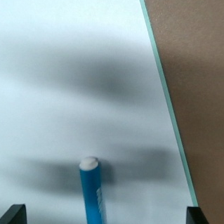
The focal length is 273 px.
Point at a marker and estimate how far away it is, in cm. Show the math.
Position in the image: (92, 218)
Opposite edges: (86, 220), (106, 218)
Span in pixels = sqrt((106 - 86)**2 + (220 - 218)**2) = 20 px
Real span ~ 1.7 cm
Distance = focal length * real span / span in pixels = 273 * 1.7 / 20 = 23.2 cm
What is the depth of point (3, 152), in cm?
22.3
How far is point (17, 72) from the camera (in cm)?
20.7
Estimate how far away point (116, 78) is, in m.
0.209
